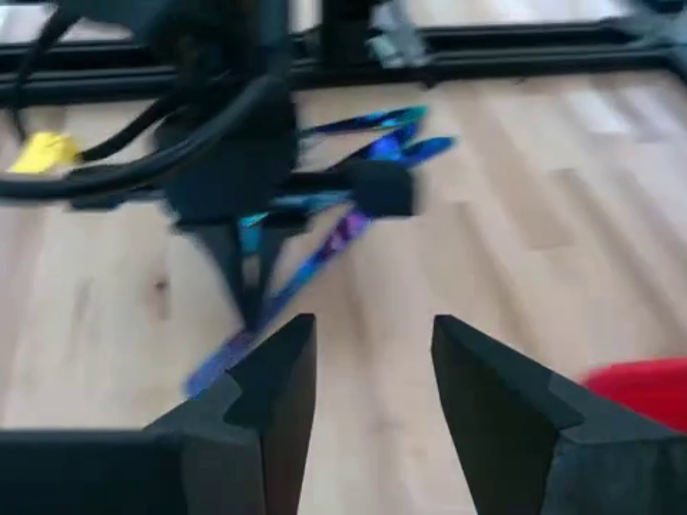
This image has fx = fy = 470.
- How far is the point at (384, 273) from me, looking through this camera in centimetres? Tell me briefly.
- Looks like 33.1 cm.
- i need the depth for the point at (686, 149)
Report lengths in centimetres. Tell me briefly.
- Roughly 44.7 cm.
- Need depth of the point at (367, 85) from the camera. Report lengths in centimetres. Tell me briefly.
- It's roughly 46.6 cm from the lens.
- Camera-to-point at (527, 116) range in centimetres? Tell me briefly.
- It's 45.6 cm away.
